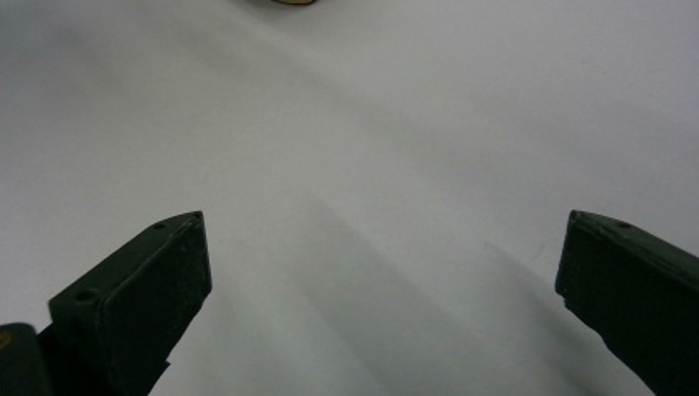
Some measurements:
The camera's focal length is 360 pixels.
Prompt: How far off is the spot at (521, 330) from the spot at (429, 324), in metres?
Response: Roughly 0.027 m in a straight line.

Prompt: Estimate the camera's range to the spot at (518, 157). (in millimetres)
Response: Looks like 136 mm.

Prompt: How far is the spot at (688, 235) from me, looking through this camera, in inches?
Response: 4.4 in from the camera.

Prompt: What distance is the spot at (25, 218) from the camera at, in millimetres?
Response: Maybe 167 mm.

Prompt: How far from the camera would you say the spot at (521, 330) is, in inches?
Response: Around 4.2 in.

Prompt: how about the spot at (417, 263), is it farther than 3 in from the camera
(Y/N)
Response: Y

